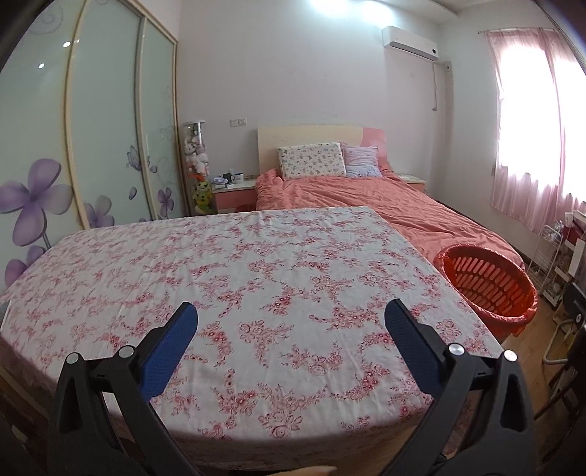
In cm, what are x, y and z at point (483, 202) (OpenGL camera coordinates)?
(241.0, 46.2, -205.3)

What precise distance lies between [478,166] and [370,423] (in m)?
3.169

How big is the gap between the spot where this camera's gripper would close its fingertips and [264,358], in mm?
146

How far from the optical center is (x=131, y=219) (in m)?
1.293

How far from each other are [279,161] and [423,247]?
1.663 metres

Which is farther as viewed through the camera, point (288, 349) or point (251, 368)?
point (288, 349)

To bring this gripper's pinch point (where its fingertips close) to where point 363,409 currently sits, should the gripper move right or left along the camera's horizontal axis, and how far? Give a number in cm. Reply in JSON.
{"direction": "right", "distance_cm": 7.0}

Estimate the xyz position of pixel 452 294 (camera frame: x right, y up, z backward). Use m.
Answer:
(0.269, -0.093, -0.299)

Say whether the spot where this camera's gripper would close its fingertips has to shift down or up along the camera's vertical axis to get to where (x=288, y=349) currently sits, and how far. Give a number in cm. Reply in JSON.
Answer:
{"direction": "down", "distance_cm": 9.5}

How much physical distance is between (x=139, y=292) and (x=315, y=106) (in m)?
2.505

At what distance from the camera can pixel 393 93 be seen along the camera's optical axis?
2.201m

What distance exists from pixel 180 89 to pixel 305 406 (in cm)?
277.4

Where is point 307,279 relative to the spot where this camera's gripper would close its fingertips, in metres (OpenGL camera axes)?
(0.026, -0.030, -0.234)

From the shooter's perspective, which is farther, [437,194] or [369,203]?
[437,194]

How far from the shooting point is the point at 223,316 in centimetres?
28.9

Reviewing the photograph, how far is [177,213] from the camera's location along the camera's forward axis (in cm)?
213.9

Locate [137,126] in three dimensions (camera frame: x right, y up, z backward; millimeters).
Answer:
(-1165, 851, -1265)

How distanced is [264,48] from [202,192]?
1.775 meters

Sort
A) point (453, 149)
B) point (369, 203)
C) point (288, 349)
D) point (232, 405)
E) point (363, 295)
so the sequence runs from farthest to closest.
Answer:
1. point (453, 149)
2. point (369, 203)
3. point (363, 295)
4. point (288, 349)
5. point (232, 405)

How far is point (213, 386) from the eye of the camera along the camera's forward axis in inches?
7.58

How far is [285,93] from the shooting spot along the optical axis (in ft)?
6.883

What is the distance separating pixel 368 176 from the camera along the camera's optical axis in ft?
7.343

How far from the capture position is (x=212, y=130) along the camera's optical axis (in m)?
2.156

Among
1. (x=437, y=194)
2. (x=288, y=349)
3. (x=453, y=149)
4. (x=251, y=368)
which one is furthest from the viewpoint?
(x=437, y=194)

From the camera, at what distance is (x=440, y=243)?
947mm

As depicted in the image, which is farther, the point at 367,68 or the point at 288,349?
the point at 367,68

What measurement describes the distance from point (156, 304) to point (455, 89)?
12.276 ft
